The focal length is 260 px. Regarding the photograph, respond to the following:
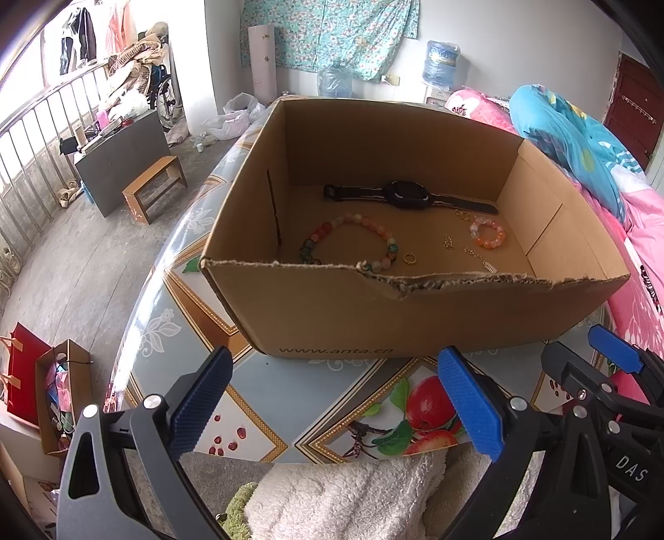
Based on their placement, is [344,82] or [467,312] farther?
[344,82]

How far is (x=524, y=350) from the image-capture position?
180 mm

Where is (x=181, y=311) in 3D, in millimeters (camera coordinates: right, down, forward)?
(-131, 27, 192)

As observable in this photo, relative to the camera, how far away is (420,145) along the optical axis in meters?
0.244

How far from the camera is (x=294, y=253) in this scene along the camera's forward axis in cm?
23.0

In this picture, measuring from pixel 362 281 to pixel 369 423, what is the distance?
0.380 ft

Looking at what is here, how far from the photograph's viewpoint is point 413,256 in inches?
9.17

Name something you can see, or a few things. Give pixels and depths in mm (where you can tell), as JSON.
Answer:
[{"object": "thin gold chain", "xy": [484, 261]}, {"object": "large multicoloured bead bracelet", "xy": [329, 227]}, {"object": "black watch", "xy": [404, 194], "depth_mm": 267}, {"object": "stool", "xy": [153, 187], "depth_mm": 1012}, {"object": "table", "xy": [265, 381], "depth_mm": 167}, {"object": "open cardboard box", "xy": [415, 315], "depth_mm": 114}]

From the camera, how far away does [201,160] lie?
4.014 feet

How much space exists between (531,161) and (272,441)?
0.376 m

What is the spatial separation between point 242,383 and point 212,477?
0.561 metres

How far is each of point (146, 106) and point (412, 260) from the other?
1661 millimetres

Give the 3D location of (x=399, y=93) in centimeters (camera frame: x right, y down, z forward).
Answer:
(54.1, -150.4, 160.2)

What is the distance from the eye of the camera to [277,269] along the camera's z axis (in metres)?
0.087

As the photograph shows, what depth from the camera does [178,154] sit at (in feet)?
4.244

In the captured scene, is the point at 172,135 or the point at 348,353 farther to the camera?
the point at 172,135

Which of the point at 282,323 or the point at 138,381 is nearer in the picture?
the point at 282,323

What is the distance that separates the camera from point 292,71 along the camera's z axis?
1.497 metres
